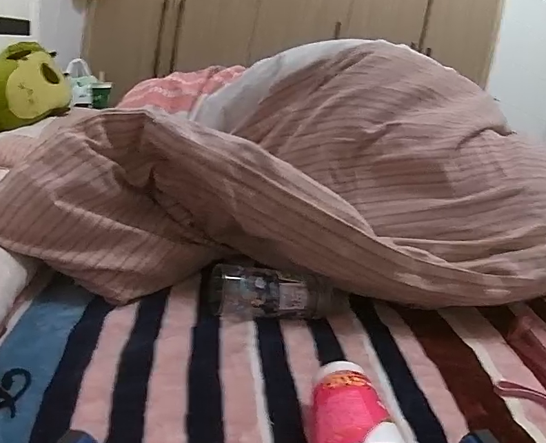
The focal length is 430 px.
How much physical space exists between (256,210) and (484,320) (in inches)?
15.49

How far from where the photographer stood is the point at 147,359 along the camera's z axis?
1.284ft

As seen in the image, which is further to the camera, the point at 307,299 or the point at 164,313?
the point at 307,299

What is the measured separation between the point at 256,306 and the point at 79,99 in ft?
4.47

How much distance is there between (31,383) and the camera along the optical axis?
323 mm

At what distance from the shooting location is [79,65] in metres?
1.77

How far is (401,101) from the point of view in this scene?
0.61 meters

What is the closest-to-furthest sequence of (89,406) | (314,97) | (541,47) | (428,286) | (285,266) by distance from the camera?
(89,406)
(428,286)
(285,266)
(314,97)
(541,47)

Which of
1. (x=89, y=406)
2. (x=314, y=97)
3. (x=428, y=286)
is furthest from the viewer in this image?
(x=314, y=97)

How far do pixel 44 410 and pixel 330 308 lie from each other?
0.38 m

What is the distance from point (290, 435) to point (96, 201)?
32.9 cm

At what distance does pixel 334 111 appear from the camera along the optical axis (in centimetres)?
60.1

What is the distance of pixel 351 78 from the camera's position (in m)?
0.61

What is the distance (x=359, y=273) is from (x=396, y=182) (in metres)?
0.17

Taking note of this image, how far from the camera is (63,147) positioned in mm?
434

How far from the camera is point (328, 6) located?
1.99 m

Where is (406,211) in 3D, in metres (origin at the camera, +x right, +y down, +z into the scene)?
(0.184, -0.019, 0.570)

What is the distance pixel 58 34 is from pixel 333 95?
1616 millimetres

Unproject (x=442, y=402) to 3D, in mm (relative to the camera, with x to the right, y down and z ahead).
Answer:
(181, 185, 390)

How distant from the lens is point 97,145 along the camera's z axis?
0.46 m

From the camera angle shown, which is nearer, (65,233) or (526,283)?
(65,233)

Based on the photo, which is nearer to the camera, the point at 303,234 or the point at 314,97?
the point at 303,234

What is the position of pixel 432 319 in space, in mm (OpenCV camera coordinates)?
(232, 135, 570)
